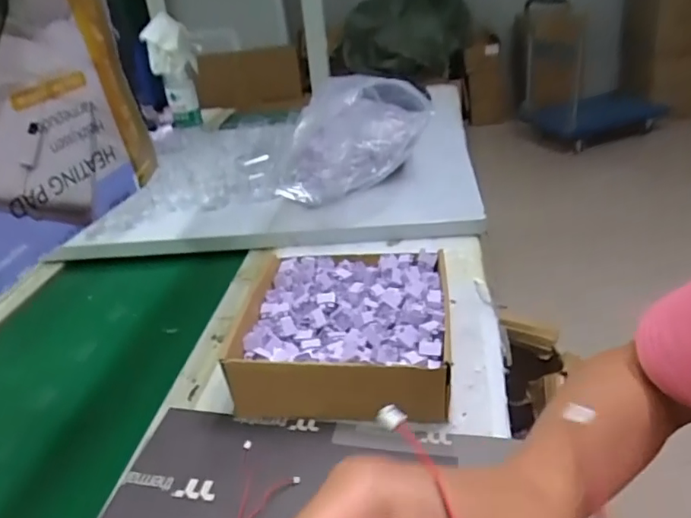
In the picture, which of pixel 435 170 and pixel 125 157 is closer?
pixel 125 157

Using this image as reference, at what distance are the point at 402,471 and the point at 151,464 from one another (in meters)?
0.356

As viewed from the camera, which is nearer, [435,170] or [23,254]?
[23,254]

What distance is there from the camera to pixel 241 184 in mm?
968

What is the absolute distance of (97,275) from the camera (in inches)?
31.44

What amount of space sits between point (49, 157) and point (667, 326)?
40.8 centimetres

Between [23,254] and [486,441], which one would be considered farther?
[486,441]

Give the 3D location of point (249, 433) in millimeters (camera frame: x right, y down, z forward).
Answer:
(-87, 158, 489)

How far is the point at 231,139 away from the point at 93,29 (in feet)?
2.666

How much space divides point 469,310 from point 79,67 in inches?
18.11

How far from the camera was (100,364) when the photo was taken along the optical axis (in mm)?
635

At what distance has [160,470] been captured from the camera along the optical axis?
47.0 cm

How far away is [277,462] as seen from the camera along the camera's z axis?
0.454 metres

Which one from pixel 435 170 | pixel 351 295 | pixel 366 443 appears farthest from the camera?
pixel 435 170

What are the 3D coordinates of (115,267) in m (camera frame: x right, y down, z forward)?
(-0.345, 0.013, 0.808)

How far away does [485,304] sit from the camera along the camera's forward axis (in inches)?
25.11

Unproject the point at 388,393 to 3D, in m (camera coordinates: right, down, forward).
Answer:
(0.039, 0.120, 0.480)

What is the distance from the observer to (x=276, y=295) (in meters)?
0.596

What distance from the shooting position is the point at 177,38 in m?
1.100

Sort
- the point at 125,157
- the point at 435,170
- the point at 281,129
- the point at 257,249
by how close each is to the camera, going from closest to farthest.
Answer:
1. the point at 125,157
2. the point at 257,249
3. the point at 435,170
4. the point at 281,129

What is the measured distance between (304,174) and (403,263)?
0.973ft

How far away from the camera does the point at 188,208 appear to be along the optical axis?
0.922m

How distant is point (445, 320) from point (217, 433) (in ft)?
0.772
